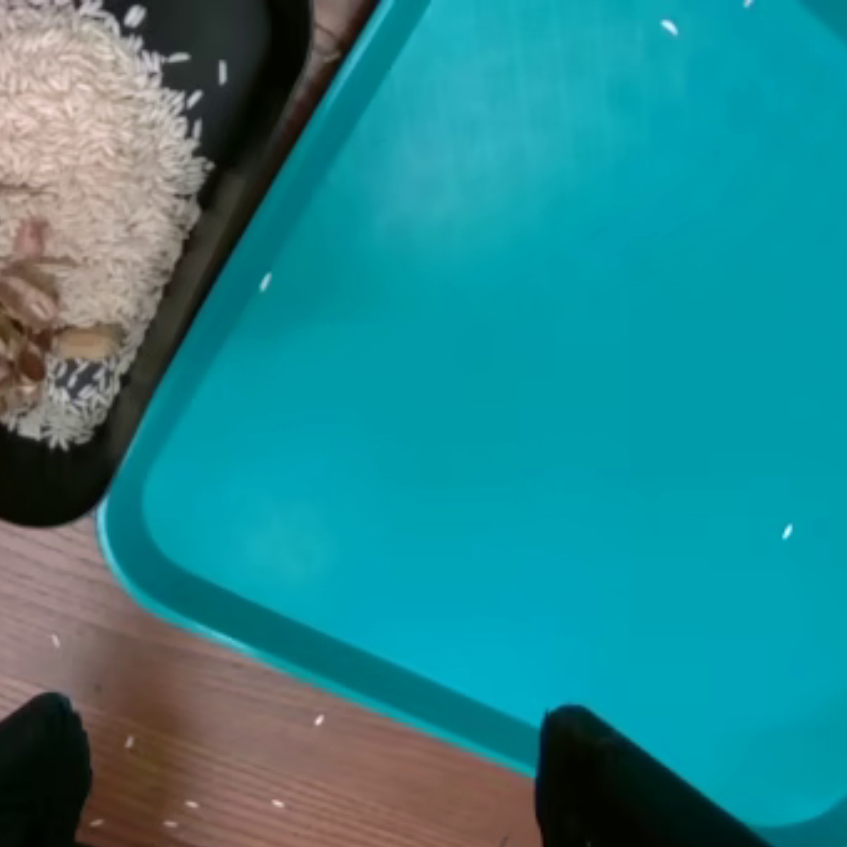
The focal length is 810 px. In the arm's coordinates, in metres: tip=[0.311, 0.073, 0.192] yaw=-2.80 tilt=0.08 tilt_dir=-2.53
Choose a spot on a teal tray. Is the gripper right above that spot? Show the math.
Teal tray: pixel (624, 437)
Spot straight below the gripper: (269, 305)
Gap right in the image ≈ 0.132 m
Gap up in the image ≈ -0.051 m
Image right, in the arm's axes = (cos(yaw), sin(yaw)) = (cos(-2.80), sin(-2.80)) = (-0.942, -0.335)
Image up, in the arm's axes = (-sin(yaw), cos(yaw)) = (0.335, -0.942)
Move = gap right × image right + gap up × image up = 0.132 × (-0.942, -0.335) + (-0.051) × (0.335, -0.942) = (-0.141, 0.004) m
New position = tip + move = (0.311, 0.073) + (-0.141, 0.004) = (0.170, 0.077) m
Length of the move = √((-0.141)² + 0.004²) = 0.141 m
Lined up (within 0.02 m)? 0.141 ≥ 0.02, so no
